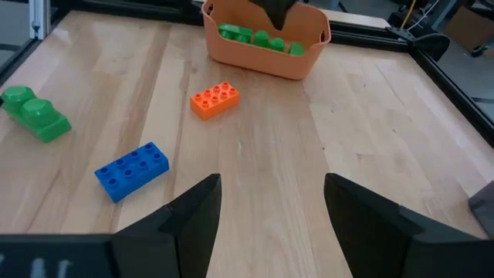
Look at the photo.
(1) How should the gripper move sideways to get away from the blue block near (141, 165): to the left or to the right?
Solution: right
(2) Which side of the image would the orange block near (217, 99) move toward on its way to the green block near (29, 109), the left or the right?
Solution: left
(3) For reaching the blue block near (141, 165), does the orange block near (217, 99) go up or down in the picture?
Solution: down
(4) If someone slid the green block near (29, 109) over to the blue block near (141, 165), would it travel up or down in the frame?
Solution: down
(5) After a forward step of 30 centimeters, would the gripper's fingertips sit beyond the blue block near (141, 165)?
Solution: Yes
